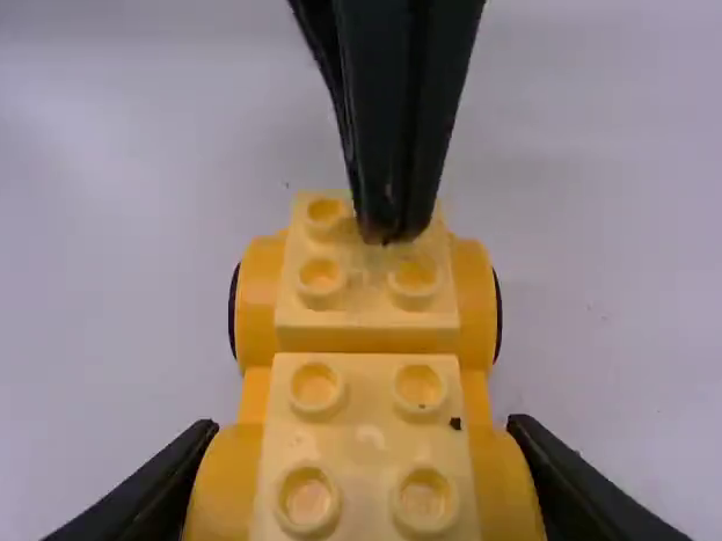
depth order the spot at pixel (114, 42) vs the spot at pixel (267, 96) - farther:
the spot at pixel (114, 42)
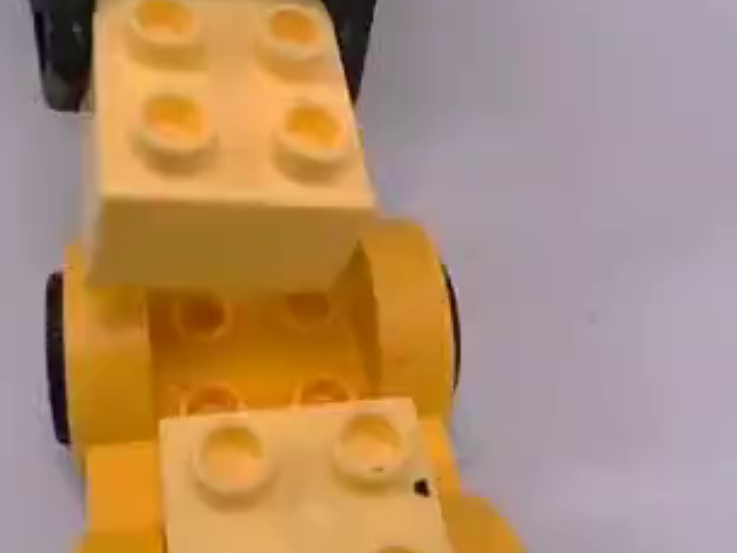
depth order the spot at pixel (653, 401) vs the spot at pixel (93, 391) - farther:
the spot at pixel (653, 401)
